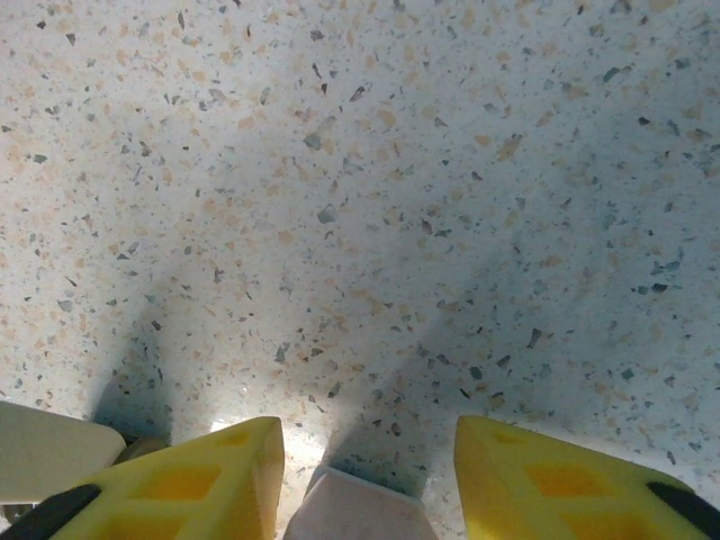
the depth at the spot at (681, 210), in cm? The depth is 9.1 centimeters.
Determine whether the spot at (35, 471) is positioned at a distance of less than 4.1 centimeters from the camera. Nope.
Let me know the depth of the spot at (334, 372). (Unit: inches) Around 4.3 inches.
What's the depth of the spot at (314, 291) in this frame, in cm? Depth: 10.7 centimeters.
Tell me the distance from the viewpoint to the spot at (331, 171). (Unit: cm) Around 10.2 centimeters.
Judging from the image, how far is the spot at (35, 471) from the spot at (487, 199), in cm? 10.5 centimeters
